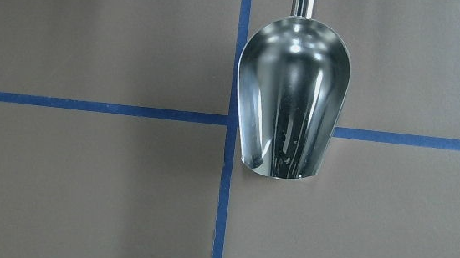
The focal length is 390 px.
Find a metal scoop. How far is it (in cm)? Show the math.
Pixel: (293, 71)
Edge pixels: (247, 43), (343, 43)
Apparent size = 343 - 247 = 96 px
Physical size ≈ 8.2 cm
Depth = focal length × physical size / apparent size = 390 × 8.2 / 96 = 33.3 cm
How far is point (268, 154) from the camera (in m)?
0.358
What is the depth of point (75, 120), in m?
0.391
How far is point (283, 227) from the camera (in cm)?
36.7
